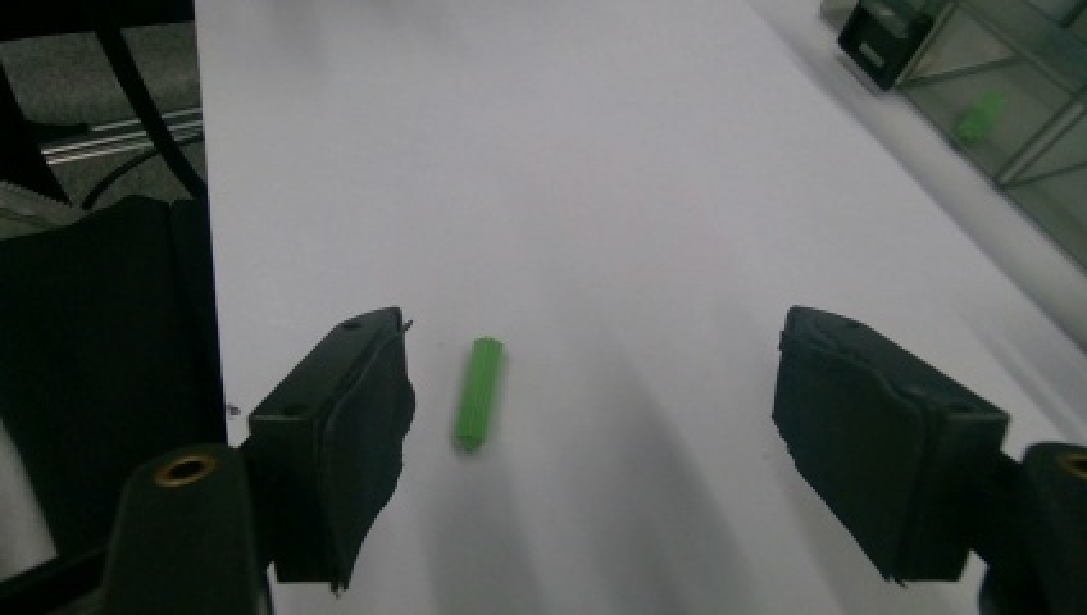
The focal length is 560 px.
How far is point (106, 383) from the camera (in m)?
0.185
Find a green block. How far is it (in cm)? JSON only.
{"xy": [478, 403], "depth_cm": 12.3}
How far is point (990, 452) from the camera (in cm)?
6.2
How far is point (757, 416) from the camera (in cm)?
12.8
